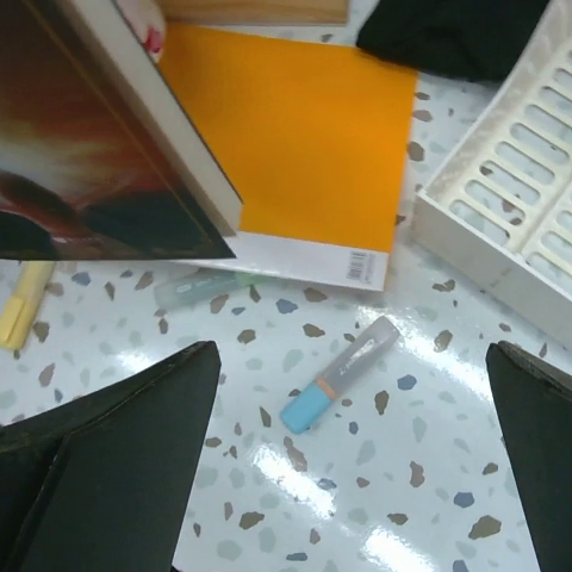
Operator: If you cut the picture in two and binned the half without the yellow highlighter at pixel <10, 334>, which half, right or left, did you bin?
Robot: right
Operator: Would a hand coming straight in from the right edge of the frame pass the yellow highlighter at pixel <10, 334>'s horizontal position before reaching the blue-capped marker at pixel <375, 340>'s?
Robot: no
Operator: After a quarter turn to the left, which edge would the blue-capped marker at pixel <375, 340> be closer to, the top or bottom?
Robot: top
